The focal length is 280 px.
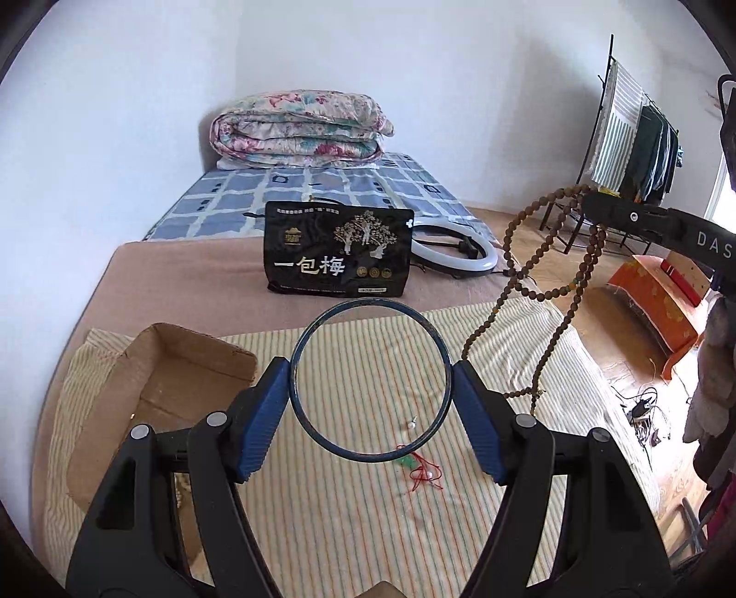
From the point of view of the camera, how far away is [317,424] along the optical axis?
29.4 cm

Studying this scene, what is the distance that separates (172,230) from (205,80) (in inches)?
27.52

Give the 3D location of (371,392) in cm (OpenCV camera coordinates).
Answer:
(0.4, 12.8, 34.0)

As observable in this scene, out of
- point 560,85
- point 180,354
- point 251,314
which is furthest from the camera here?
point 560,85

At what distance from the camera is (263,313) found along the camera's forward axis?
0.418 metres

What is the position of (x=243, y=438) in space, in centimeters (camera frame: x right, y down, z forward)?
(-3.6, 4.2, 6.7)

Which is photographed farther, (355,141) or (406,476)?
(355,141)

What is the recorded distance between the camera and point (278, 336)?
386mm

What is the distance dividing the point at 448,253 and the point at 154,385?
0.619 meters

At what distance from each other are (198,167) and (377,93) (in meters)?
1.023

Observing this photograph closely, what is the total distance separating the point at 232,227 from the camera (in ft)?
2.037

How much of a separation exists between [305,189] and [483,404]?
0.890 m

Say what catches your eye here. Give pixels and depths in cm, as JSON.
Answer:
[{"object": "striped blanket", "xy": [368, 529], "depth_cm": 20.7}]

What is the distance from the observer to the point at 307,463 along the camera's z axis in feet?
0.840

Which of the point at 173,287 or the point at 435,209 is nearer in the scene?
the point at 173,287

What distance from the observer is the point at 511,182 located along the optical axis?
1782mm

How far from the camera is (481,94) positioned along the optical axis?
1.340m

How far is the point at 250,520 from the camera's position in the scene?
0.636 feet
